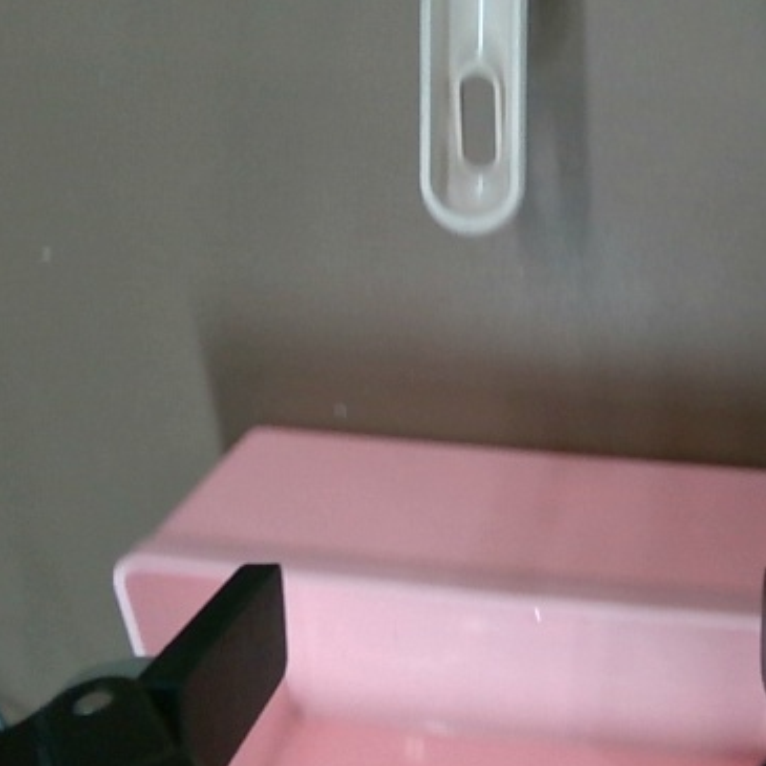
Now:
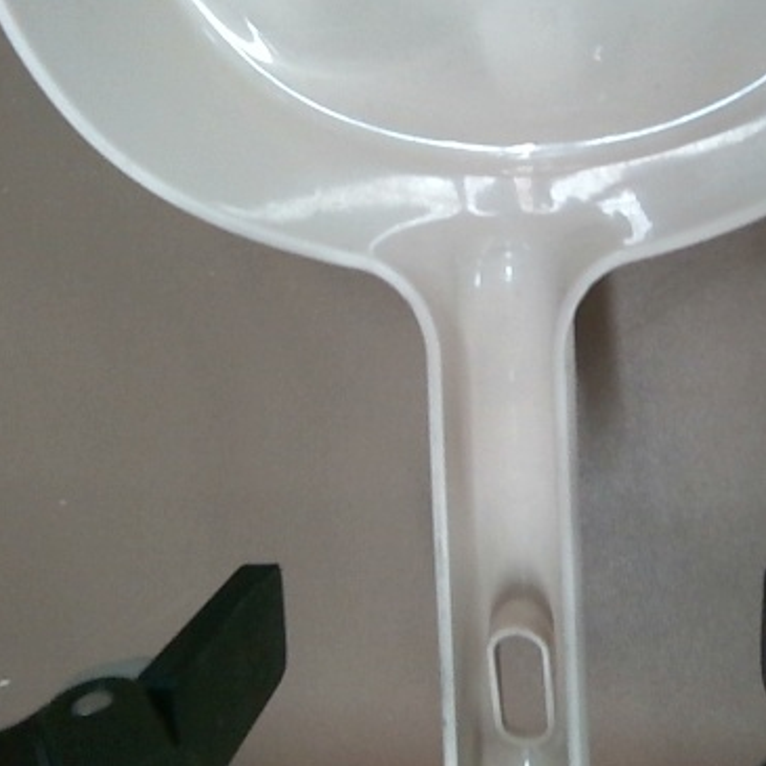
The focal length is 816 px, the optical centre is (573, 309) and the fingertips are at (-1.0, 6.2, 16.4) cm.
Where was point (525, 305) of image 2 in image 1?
out of view
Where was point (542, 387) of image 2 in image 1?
out of view
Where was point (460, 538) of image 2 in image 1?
[440, 3]
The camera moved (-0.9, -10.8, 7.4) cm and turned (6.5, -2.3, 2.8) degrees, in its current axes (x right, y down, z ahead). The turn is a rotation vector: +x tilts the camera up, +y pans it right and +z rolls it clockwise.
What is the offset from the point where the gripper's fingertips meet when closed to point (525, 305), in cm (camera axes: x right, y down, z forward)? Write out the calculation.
Same point in image 1: out of view, so can't triangulate
Depth by eye ≈ 18.0 cm
Right of the camera = (x - centre x) * depth / focal length = (525 - 573) * 18.0 / 816 = -1.1 cm
Down from the camera = (y - centre y) * depth / focal length = (305 - 309) * 18.0 / 816 = -0.1 cm
Offset = (right, down, depth) - fingertips = (-1.1, -0.1, 18.0) - (-1.0, 6.2, 16.4) = (-0.1, -6.3, 1.6) cm
Is that point where the fingertips would close? no
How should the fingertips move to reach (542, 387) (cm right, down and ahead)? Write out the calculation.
Same point in image 1: out of view, so can't triangulate
Depth by eye ≈ 17.6 cm
Right of the camera = (x - centre x) * depth / focal length = (542 - 573) * 17.6 / 816 = -0.7 cm
Down from the camera = (y - centre y) * depth / focal length = (387 - 309) * 17.6 / 816 = 1.7 cm
Offset = (right, down, depth) - fingertips = (-0.7, 1.7, 17.6) - (-1.0, 6.2, 16.4) = (0.3, -4.5, 1.2) cm
Is that point where the fingertips would close? no
